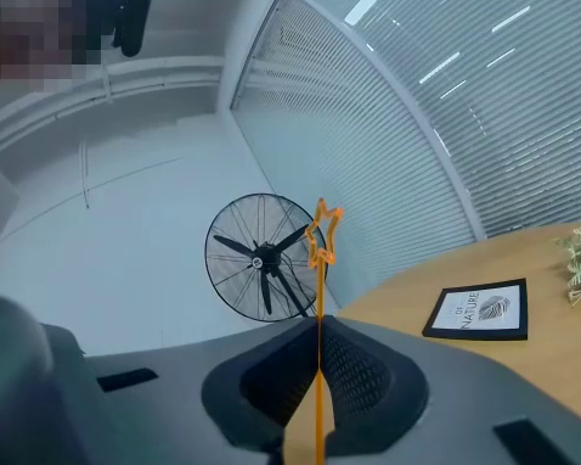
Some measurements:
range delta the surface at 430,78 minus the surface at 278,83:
-55.4 centimeters.
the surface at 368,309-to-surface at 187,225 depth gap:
80.3 centimeters.
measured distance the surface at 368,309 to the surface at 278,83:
129.7 centimeters.
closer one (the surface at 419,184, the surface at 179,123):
The surface at 419,184.
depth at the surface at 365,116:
66.7 centimeters.
